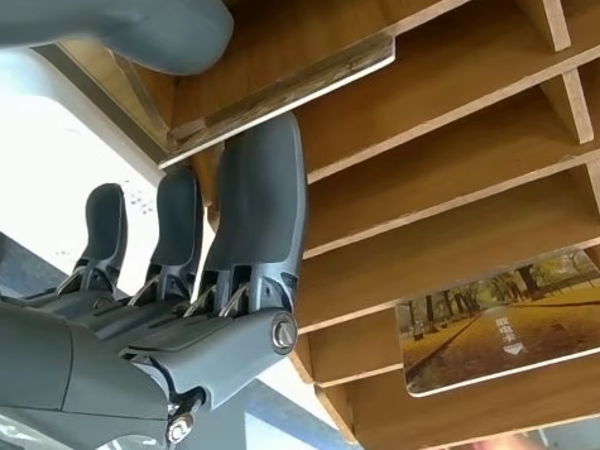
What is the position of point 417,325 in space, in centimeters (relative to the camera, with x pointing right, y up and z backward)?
(3.3, -2.9, -16.4)

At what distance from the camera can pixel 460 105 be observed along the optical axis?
146 millimetres

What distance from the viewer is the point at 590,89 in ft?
0.524

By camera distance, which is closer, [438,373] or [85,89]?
[438,373]

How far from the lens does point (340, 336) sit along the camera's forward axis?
0.204 meters

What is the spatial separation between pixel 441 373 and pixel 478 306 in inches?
1.04

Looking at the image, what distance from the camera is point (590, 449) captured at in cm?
256.5

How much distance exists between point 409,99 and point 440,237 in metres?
0.049

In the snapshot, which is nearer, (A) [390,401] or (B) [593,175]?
(B) [593,175]

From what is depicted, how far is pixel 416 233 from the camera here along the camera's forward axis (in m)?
0.186

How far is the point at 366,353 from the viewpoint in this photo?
0.646 feet

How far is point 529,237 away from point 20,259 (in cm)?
158.5

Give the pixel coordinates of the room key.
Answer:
(283,91)

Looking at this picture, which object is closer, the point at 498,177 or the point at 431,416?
the point at 498,177

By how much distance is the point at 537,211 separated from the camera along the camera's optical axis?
0.564 feet

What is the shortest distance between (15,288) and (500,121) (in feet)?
5.605

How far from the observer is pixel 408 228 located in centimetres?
18.9

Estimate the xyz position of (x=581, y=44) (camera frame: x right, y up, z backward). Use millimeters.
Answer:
(67, 43, -139)
